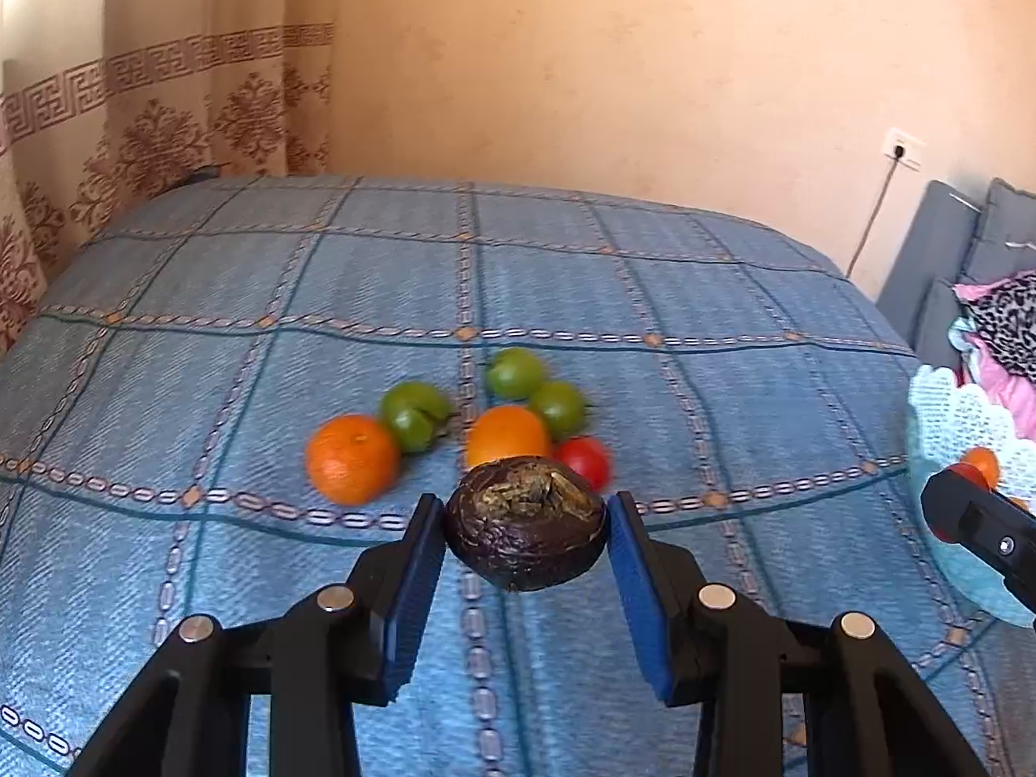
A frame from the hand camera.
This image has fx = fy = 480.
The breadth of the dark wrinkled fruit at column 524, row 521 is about 1.5 inches.
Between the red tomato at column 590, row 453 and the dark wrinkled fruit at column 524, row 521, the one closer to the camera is the dark wrinkled fruit.
